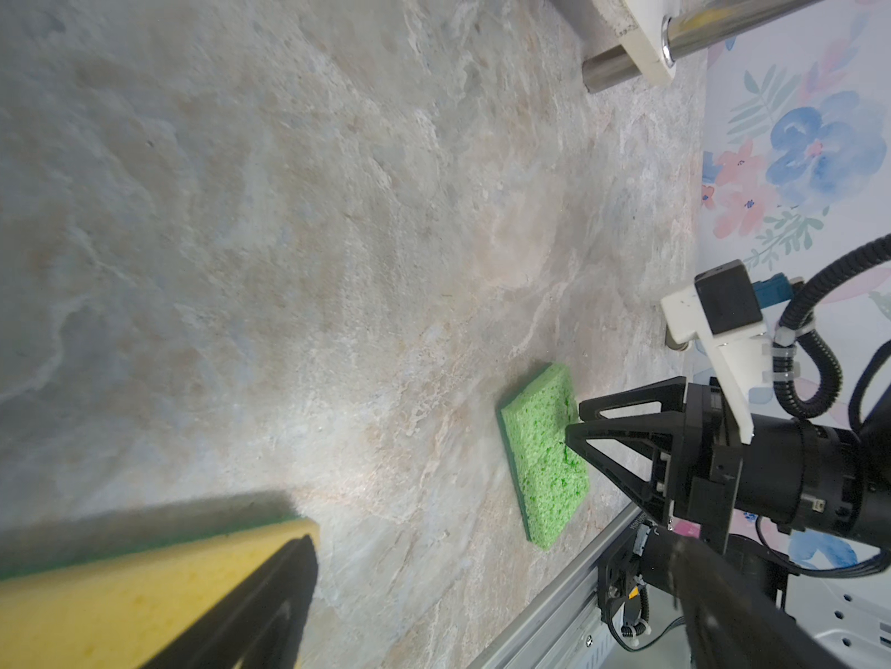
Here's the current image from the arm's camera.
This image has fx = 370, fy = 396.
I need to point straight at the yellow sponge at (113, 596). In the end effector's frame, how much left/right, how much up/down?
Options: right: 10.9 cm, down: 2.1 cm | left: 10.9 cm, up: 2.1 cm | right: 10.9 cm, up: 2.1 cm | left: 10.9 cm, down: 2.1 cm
left: 10.9 cm, down: 2.1 cm
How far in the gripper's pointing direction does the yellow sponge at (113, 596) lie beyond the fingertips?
0.6 cm
